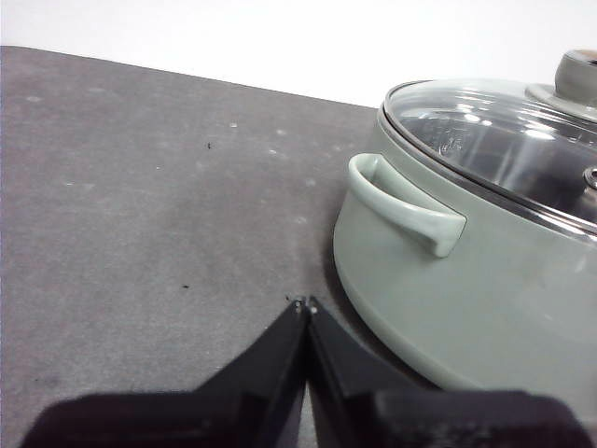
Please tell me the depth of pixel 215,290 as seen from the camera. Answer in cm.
Approximately 30.5 cm
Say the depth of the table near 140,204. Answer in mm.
Approximately 376 mm
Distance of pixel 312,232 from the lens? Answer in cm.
Approximately 39.3 cm
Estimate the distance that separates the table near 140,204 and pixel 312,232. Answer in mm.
Approximately 156 mm
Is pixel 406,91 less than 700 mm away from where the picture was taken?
Yes
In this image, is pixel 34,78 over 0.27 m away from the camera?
Yes
